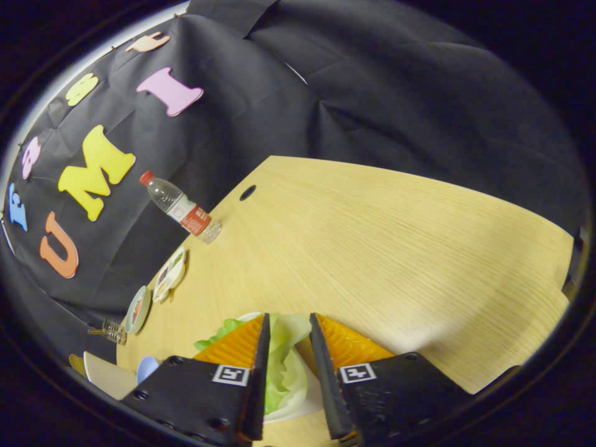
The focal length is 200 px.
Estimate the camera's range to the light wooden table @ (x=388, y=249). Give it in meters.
about 0.154 meters
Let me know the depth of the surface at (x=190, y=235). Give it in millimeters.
about 586 millimeters
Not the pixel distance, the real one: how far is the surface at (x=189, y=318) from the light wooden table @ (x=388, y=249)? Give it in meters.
about 0.328 meters
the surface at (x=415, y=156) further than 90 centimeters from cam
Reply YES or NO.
NO
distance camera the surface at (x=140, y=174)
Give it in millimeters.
about 558 millimeters
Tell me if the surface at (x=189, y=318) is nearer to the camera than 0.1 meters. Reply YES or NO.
NO
